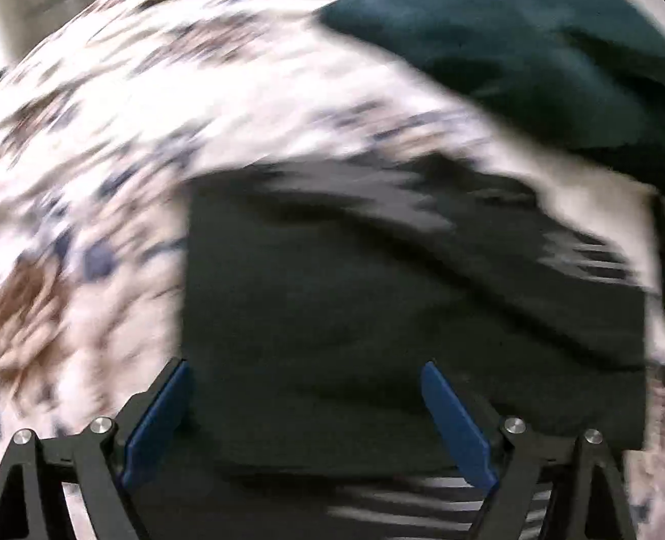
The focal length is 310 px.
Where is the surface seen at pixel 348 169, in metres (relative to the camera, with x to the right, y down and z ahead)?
(0.014, -0.085, 0.257)

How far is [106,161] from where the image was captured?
0.247m

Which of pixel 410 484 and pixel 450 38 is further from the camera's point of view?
pixel 450 38

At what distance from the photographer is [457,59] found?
0.936 ft

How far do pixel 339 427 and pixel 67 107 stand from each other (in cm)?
51.0

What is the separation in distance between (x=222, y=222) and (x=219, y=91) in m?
0.193

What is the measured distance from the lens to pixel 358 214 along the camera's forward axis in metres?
0.223

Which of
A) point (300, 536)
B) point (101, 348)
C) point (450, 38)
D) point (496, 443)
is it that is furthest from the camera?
point (450, 38)

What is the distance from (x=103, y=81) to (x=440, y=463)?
58.0 centimetres

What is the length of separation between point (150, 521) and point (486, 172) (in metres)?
0.411

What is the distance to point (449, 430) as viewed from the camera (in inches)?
3.43

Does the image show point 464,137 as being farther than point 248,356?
Yes

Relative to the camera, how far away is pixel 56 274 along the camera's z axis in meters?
0.194

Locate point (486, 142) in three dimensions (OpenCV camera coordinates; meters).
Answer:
(0.175, -0.140, 0.300)

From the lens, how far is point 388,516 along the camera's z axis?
0.512ft

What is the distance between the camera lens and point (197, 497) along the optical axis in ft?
0.484

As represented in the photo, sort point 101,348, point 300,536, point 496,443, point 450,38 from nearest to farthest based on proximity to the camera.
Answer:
point 496,443 < point 300,536 < point 101,348 < point 450,38

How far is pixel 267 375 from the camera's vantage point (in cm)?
18.2

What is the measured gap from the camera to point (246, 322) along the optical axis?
7.59 inches

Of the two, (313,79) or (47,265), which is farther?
(313,79)

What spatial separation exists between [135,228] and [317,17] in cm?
40.4

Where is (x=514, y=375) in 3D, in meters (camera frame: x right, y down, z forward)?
(0.134, 0.075, 0.191)

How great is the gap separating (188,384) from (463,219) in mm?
228
